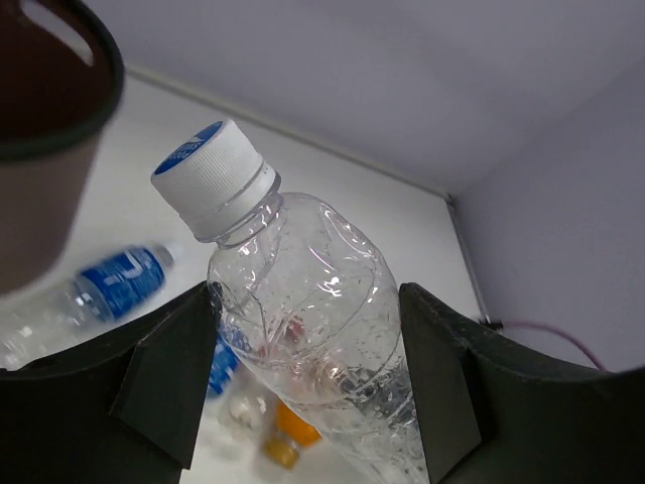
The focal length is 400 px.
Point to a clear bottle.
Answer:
(313, 304)

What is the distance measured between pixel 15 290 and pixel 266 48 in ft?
1.644

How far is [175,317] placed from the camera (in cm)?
10.4

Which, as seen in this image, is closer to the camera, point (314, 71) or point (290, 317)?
point (290, 317)

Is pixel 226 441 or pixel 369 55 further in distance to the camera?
pixel 369 55

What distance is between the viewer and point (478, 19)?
63.8cm

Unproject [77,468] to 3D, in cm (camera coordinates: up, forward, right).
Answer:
(-3.8, 6.7, -4.3)

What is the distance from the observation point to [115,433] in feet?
0.244

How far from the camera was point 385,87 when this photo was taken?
2.407 feet

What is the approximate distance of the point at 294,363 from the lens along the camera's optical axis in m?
0.130

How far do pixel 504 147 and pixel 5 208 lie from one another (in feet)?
3.037

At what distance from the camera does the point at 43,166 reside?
0.759 ft

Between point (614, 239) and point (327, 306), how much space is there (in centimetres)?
78.5

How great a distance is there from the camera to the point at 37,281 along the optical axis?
0.394 m

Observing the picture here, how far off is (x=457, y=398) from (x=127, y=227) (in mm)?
495

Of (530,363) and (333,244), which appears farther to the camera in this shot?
(333,244)

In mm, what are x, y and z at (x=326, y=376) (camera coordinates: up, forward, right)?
(-44, 134, 0)

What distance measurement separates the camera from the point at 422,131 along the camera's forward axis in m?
0.838
